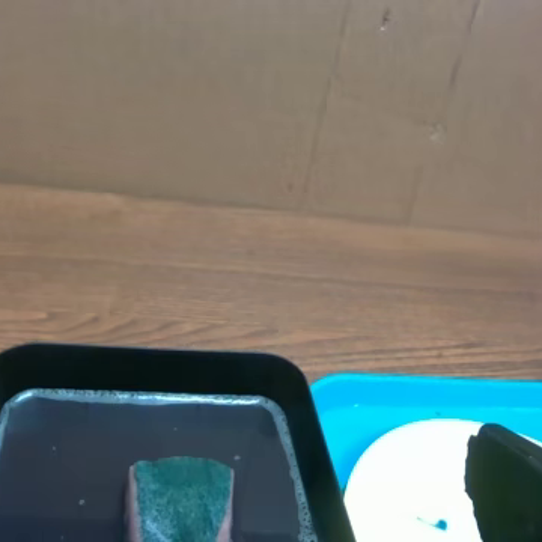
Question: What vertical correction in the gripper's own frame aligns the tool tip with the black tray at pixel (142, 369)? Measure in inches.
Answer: 4.4 down

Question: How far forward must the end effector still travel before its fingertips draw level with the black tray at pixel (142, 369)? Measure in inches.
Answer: 6.8

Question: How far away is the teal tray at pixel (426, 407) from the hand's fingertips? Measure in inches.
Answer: 11.4

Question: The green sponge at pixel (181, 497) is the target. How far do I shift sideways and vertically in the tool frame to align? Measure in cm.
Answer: 2.3 to the left; 12.3 down

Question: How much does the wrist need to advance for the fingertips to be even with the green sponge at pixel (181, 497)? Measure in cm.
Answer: 8.7

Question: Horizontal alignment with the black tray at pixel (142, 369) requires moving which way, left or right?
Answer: left

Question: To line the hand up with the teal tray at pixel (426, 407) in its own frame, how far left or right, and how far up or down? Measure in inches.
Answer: 5.4 to the right; 6.4 down

